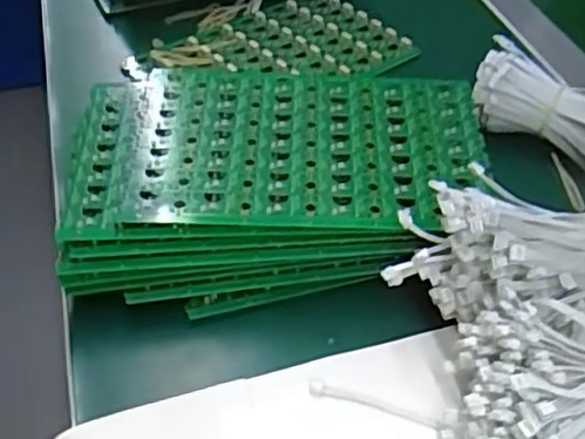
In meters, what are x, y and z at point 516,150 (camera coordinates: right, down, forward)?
(0.141, -0.043, 0.452)

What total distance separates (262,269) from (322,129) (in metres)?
0.09

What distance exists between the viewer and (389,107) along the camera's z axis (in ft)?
1.30

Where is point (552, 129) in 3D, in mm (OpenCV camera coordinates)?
(154, -53, 424)

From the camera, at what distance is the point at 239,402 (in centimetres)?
32.7

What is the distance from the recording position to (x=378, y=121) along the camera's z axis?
389mm

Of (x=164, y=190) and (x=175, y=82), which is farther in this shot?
(x=175, y=82)

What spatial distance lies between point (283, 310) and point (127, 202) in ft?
0.30

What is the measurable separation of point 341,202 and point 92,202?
0.12 metres

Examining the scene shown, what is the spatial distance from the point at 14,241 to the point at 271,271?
167.3cm

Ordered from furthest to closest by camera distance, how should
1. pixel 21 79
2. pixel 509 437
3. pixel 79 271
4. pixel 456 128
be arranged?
pixel 21 79
pixel 456 128
pixel 79 271
pixel 509 437

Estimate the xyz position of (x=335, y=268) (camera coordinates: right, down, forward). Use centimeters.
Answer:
(2.1, 2.4, 35.7)

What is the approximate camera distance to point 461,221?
304mm

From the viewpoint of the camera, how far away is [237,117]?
39.1 cm

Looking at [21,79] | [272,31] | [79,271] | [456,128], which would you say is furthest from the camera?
[21,79]

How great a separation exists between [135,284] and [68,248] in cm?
3.5

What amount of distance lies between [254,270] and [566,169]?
210mm

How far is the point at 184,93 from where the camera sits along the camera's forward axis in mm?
406

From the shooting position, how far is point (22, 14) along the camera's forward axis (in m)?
1.52

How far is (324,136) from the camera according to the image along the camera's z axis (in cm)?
38.3

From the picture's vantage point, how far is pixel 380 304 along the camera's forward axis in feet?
1.18

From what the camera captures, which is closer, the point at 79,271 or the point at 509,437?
the point at 509,437

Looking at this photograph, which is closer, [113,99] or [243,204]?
[243,204]
